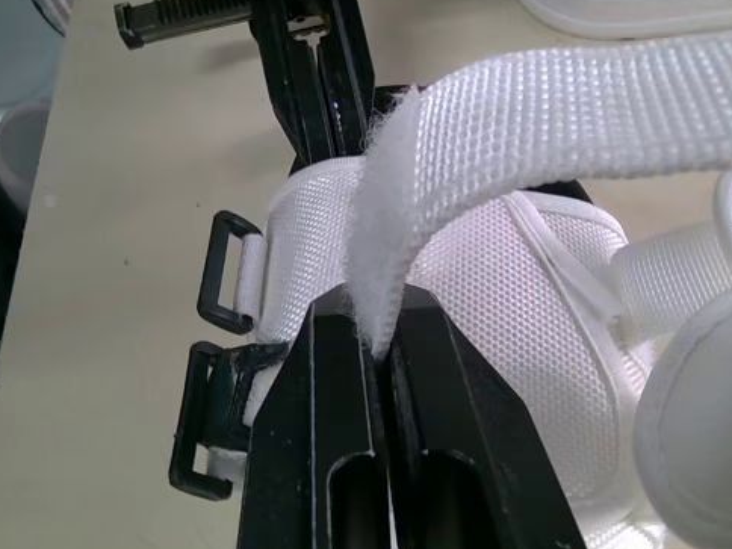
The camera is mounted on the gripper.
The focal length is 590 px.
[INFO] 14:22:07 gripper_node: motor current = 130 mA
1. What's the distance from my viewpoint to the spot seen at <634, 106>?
0.067 m
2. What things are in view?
There are black gripper jaws, white straps, white mesh fabric, black plastic loops, and a pale tabletop.
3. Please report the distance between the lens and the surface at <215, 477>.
0.140 m
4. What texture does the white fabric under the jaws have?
It has a mesh texture with a pattern of tiny holes.
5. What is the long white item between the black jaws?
It is a white woven strap with a fuzzy end.
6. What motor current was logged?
The logged motor current was 130 mA.
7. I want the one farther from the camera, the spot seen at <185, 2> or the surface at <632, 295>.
the spot seen at <185, 2>
